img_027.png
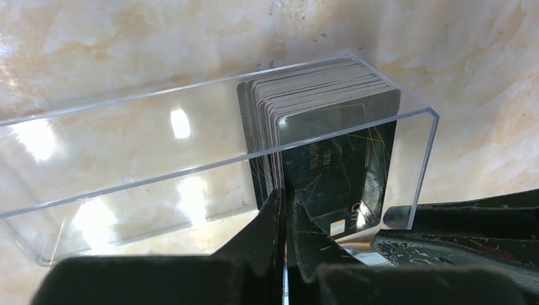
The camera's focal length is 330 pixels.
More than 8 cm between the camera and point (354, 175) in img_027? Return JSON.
{"answer": true}

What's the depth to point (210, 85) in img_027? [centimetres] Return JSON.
{"answer_cm": 15.5}

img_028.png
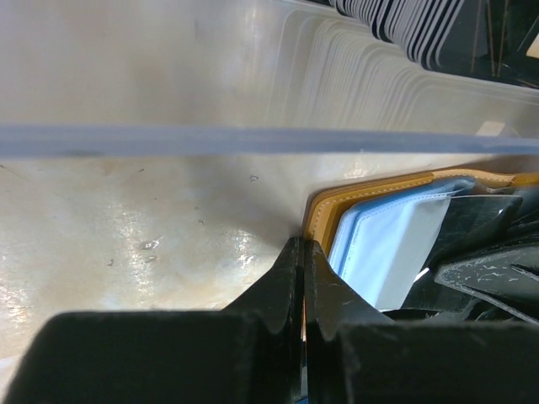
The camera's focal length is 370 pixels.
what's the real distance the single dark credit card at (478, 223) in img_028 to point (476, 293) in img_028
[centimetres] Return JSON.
{"answer_cm": 3.9}

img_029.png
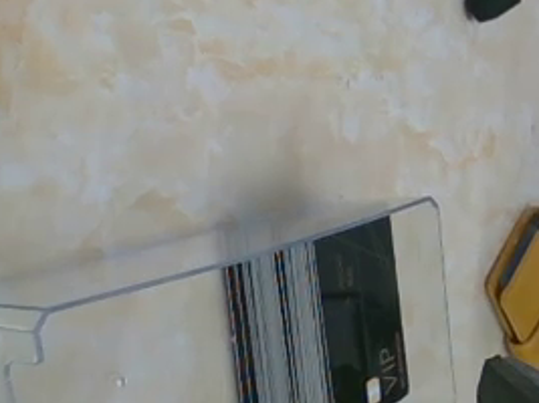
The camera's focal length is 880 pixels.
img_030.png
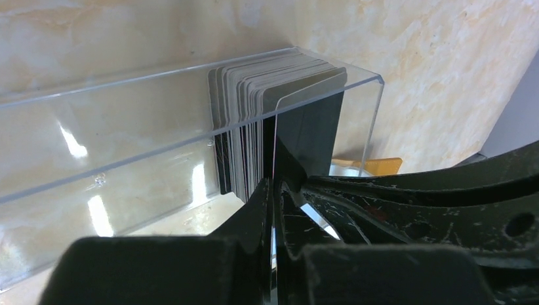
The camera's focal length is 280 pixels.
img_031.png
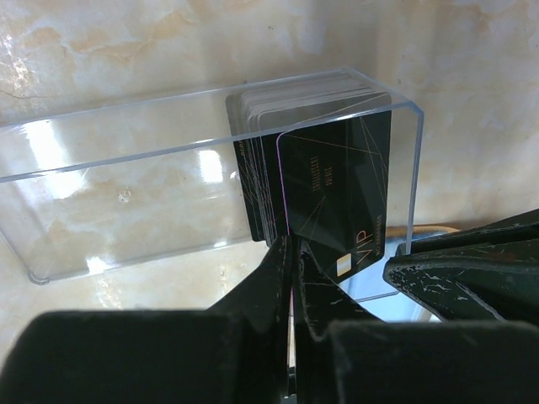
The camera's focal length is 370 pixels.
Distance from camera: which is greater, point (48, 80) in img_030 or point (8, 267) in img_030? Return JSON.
{"answer": "point (8, 267) in img_030"}

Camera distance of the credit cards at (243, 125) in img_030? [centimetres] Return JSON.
{"answer_cm": 14.3}

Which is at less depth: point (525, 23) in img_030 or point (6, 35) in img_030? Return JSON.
{"answer": "point (6, 35) in img_030"}

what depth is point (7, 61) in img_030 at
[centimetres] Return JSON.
{"answer_cm": 10.2}

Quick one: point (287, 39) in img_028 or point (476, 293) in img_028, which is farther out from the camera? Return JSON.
{"answer": "point (476, 293) in img_028"}

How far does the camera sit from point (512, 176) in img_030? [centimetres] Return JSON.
{"answer_cm": 8.6}

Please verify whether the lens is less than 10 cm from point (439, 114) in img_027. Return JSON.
{"answer": false}

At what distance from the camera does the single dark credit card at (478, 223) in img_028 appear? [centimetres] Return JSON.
{"answer_cm": 16.9}

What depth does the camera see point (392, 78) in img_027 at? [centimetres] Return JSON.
{"answer_cm": 17.7}

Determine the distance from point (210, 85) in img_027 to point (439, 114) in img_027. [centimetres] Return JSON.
{"answer_cm": 14.3}

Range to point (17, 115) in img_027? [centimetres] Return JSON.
{"answer_cm": 14.3}

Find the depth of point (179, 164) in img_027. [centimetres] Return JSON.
{"answer_cm": 17.6}

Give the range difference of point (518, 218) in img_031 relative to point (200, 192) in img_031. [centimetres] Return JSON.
{"answer_cm": -6.8}

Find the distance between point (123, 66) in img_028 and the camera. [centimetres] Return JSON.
{"answer_cm": 8.2}

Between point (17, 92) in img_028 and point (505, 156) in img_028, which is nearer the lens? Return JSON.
{"answer": "point (17, 92) in img_028"}

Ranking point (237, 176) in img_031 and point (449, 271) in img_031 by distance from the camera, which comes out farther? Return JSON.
{"answer": "point (237, 176) in img_031"}

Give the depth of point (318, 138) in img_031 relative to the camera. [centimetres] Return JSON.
{"answer_cm": 13.2}

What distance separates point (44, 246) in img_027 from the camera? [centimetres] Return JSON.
{"answer_cm": 18.6}

